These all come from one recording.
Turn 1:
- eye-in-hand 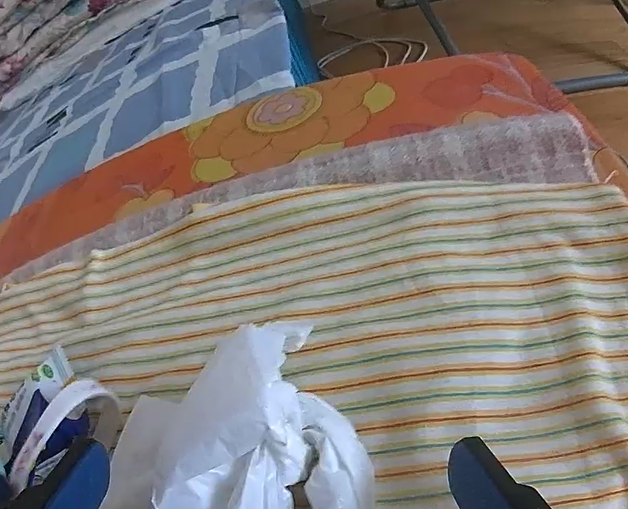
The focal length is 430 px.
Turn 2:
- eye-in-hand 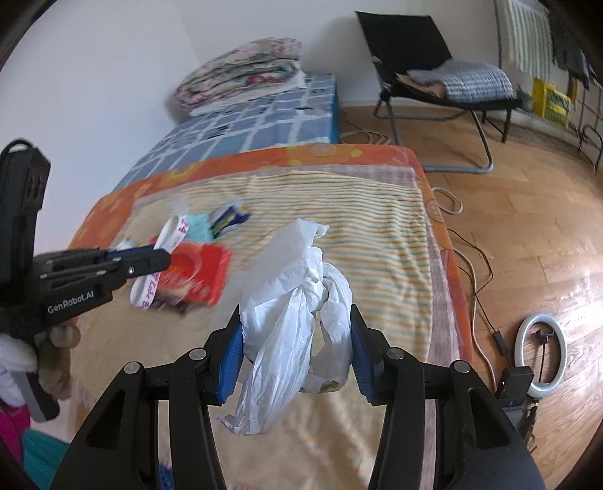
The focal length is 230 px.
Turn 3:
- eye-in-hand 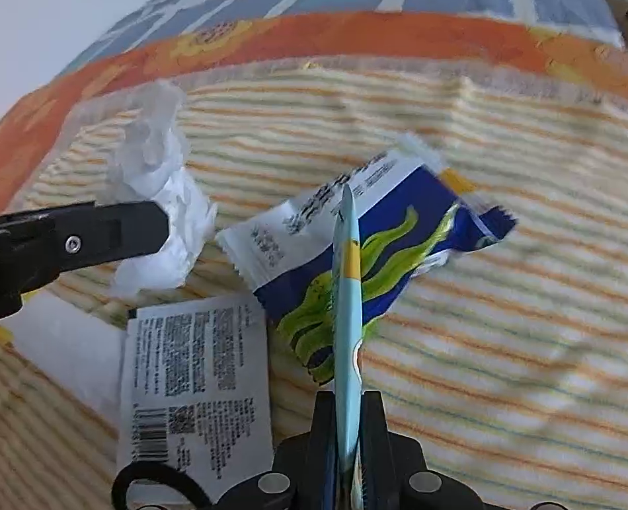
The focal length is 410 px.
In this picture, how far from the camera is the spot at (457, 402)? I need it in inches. 4.7
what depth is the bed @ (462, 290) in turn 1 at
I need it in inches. 6.6
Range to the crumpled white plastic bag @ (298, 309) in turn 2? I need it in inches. 3.7
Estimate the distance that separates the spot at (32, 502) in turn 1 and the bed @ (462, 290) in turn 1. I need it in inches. 6.4
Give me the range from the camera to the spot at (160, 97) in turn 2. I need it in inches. 39.9
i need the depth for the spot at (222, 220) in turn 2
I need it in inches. 13.7
